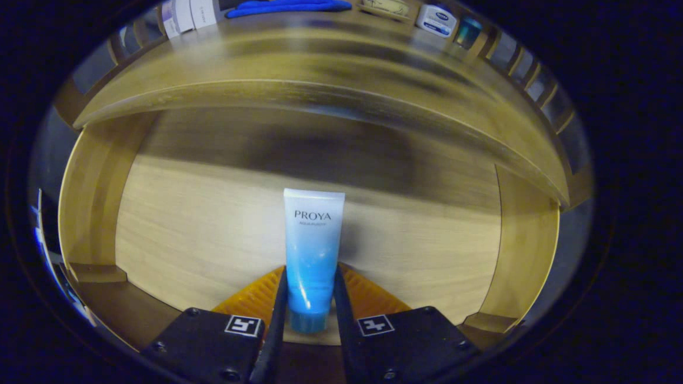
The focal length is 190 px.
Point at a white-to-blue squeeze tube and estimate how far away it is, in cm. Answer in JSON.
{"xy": [312, 250], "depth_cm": 11.8}
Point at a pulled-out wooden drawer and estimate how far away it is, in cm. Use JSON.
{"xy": [196, 227], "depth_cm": 15.3}
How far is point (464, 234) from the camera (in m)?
0.168
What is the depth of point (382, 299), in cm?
9.1
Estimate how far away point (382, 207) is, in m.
0.171
